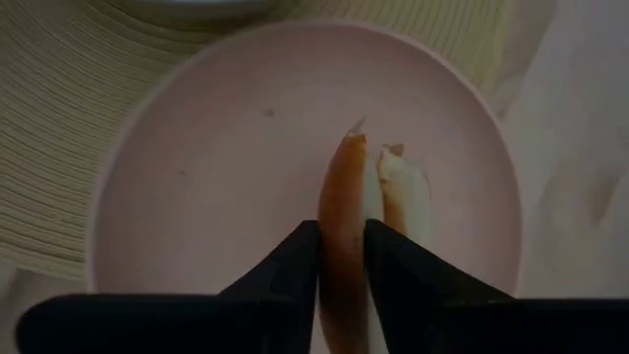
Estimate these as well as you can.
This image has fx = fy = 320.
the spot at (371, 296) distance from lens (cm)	9
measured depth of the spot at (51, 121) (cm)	14
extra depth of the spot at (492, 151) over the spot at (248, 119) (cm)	3
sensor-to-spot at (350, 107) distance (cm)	17
